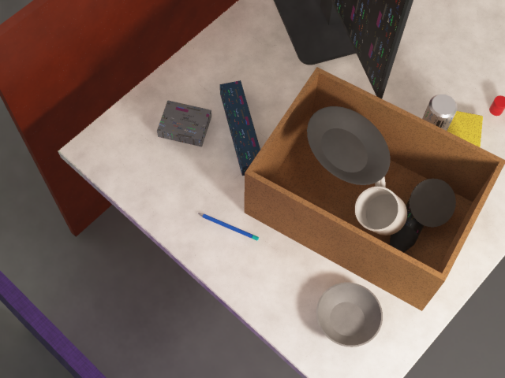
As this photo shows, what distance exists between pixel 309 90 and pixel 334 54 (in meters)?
0.245

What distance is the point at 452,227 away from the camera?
1450 millimetres

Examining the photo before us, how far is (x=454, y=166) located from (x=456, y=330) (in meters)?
0.762

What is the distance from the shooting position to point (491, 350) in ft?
6.563

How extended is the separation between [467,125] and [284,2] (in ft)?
1.590

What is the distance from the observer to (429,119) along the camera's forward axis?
1435mm

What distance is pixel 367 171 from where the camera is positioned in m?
1.350

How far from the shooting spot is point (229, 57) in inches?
63.67

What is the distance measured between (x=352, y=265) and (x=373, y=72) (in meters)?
0.368

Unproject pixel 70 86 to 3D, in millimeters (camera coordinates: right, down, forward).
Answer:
(-390, -221, 1619)

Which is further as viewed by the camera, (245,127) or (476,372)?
(476,372)

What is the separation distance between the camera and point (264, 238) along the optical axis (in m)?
1.436

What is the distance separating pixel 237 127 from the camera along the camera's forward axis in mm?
1498

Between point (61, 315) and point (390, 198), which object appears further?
point (61, 315)

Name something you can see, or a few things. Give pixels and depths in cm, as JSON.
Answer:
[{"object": "plate", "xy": [348, 145], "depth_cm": 137.1}, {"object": "pen", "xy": [229, 226], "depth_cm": 143.7}]

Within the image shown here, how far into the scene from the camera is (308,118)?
1.526 m

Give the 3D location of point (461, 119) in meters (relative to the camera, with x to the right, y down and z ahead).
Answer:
(0.425, -0.142, 1.530)
